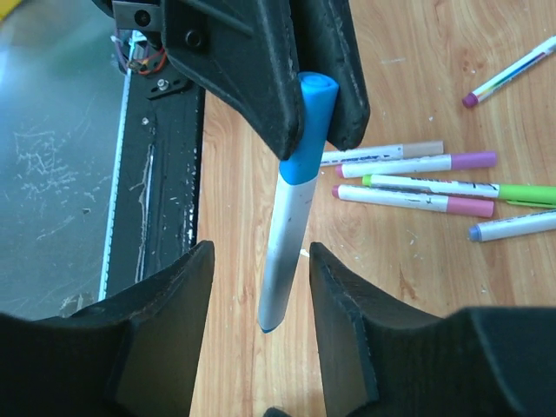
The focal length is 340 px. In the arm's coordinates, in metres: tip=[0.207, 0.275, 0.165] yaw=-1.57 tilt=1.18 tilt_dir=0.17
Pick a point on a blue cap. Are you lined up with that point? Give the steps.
Blue cap: pixel (475, 236)
Going straight down, the gripper lands at: (338, 275)
Offset right in the image ≈ 0.105 m
Offset up in the image ≈ 0.023 m
Image right, in the arm's axes = (cos(yaw), sin(yaw)) = (cos(-1.57), sin(-1.57)) = (0.001, -1.000)
Image up, in the arm's axes = (-sin(yaw), cos(yaw)) = (1.000, 0.001)
Move = offset right × image right + offset up × image up = 0.105 × (0.001, -1.000) + 0.023 × (1.000, 0.001) = (0.023, -0.105) m
New position = tip + move = (0.207, 0.275) + (0.023, -0.105) = (0.230, 0.170) m
Distance to move = √(0.023² + (-0.105)²) = 0.107 m
Lined up (within 0.02 m)? 0.107 ≥ 0.02, so no
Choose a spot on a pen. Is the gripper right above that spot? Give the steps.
Pen: pixel (298, 175)
Going straight down, the gripper lands at: (338, 275)
Offset right in the image ≈ 0.033 m, after correcting for the viewing angle (in raw pixels, the point is left of the landing spot)
Offset up in the image ≈ 0.014 m
Image right, in the arm's axes = (cos(yaw), sin(yaw)) = (cos(-1.57), sin(-1.57)) = (0.001, -1.000)
Image up, in the arm's axes = (-sin(yaw), cos(yaw)) = (1.000, 0.001)
Move = offset right × image right + offset up × image up = 0.033 × (0.001, -1.000) + 0.014 × (1.000, 0.001) = (0.014, -0.033) m
New position = tip + move = (0.207, 0.275) + (0.014, -0.033) = (0.221, 0.242) m
Distance to move = √(0.014² + (-0.033)²) = 0.036 m
Lined up (within 0.02 m)? 0.036 ≥ 0.02, so no
